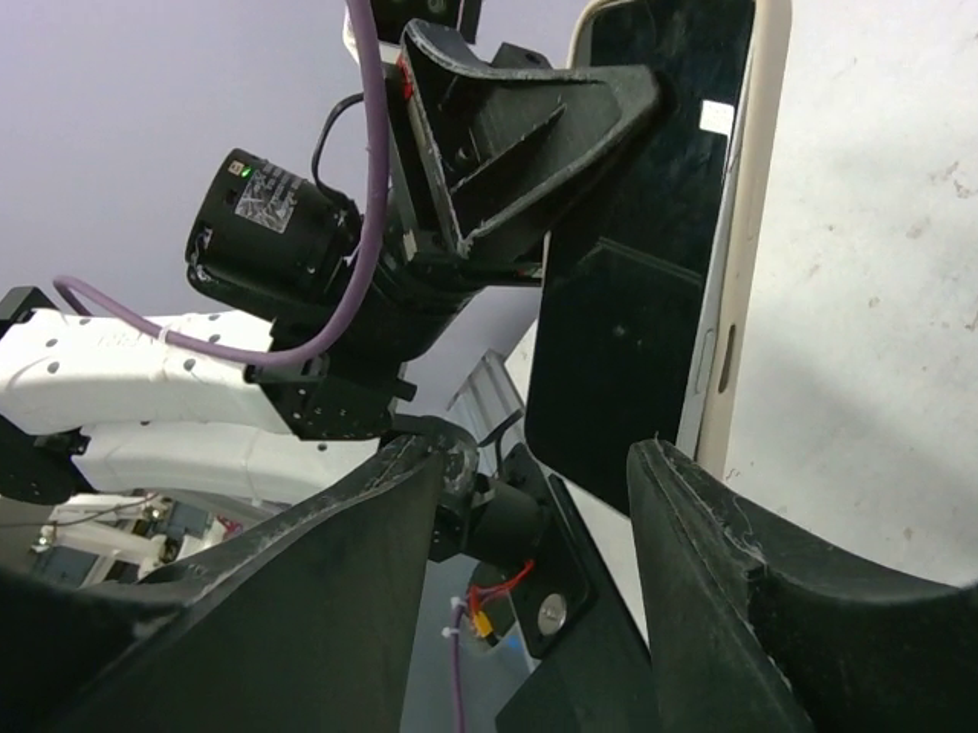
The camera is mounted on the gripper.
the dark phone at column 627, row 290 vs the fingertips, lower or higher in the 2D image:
Higher.
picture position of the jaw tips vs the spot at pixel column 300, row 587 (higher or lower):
Higher.
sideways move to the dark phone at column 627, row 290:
Right: 27 millimeters.
